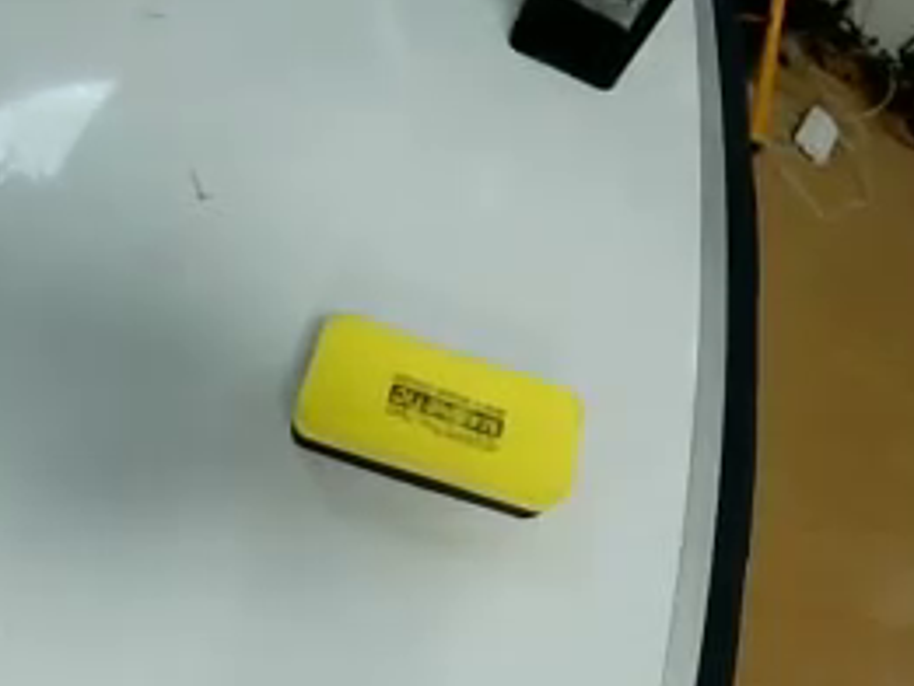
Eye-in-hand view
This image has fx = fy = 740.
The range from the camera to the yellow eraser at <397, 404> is 276 millimetres.
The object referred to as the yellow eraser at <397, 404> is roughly 108 millimetres long.
